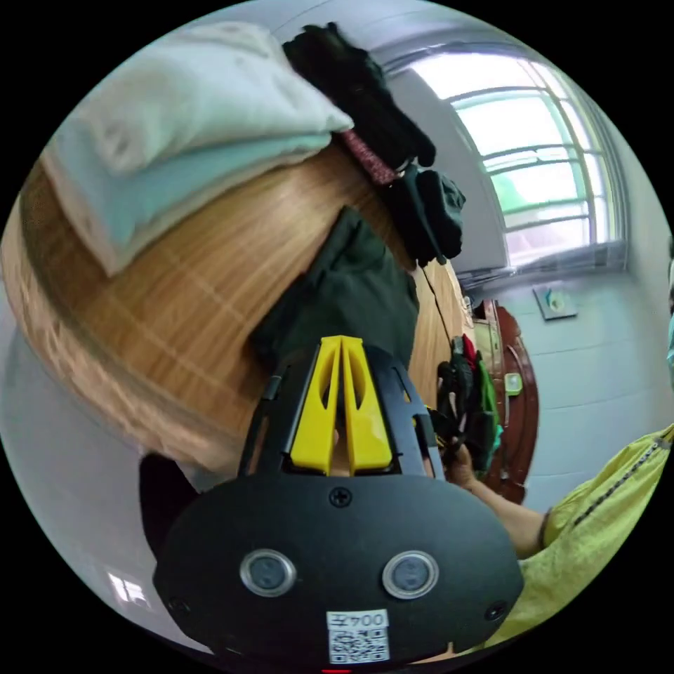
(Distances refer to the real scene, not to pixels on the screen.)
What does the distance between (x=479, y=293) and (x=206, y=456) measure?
311.8 centimetres

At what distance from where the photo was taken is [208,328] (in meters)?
0.17

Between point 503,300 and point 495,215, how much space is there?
1114 millimetres

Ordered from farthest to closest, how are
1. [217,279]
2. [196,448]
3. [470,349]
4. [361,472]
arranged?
[470,349] → [217,279] → [196,448] → [361,472]

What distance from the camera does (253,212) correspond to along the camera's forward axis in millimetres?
223

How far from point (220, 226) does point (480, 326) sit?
2.43m

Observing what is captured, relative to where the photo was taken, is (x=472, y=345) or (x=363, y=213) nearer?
(x=363, y=213)

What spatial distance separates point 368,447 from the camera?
6.4 centimetres

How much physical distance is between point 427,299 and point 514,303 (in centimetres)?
229.3

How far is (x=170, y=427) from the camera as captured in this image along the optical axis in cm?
13.6

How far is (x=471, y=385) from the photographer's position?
3.023ft

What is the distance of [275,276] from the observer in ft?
0.80

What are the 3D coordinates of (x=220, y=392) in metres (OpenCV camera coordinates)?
(-0.119, 0.049, 0.176)

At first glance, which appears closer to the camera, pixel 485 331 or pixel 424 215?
pixel 424 215

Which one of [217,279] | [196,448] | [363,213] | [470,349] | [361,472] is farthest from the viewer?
[470,349]

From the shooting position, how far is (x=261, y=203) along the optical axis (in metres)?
0.23

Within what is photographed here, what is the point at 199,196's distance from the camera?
141mm

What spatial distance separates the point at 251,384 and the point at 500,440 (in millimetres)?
1879

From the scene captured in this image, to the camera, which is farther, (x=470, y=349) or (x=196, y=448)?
(x=470, y=349)

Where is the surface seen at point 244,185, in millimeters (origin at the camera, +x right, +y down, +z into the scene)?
(-135, -225, 211)

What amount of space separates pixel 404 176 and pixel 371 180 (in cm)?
11.9

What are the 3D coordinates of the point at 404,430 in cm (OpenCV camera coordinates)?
(2.5, 3.3, 6.9)

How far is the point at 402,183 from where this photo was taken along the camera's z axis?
0.48m
